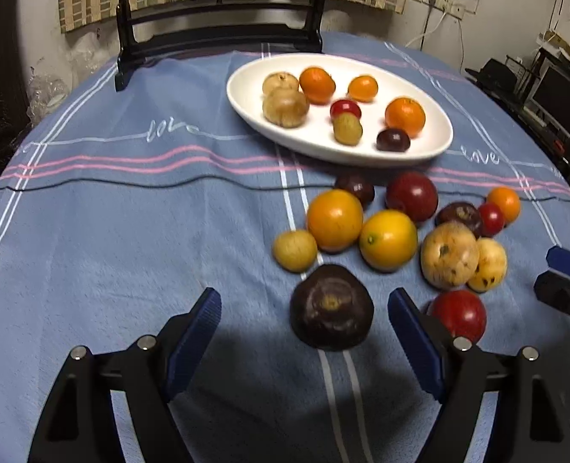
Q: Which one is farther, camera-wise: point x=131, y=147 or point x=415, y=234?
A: point x=131, y=147
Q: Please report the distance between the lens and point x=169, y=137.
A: 0.218 metres
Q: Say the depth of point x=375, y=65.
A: 0.384 metres
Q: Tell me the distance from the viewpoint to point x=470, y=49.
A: 0.839 metres
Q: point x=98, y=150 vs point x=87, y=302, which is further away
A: point x=98, y=150
